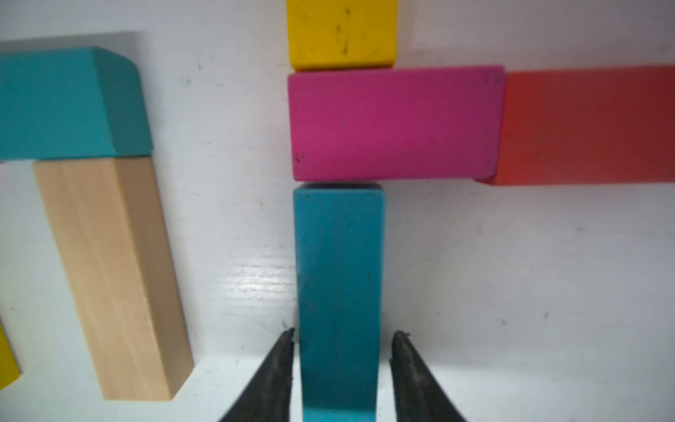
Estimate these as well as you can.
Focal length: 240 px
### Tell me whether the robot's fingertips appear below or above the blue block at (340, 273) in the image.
Below.

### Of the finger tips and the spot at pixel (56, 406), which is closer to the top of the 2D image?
The finger tips.

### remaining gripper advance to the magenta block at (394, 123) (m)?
Around 0.012 meters.

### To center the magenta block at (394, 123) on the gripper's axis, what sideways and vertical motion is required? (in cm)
Right 1.2 centimeters / up 7.8 centimeters.

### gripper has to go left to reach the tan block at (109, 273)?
Yes.

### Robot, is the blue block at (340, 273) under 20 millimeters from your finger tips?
No.

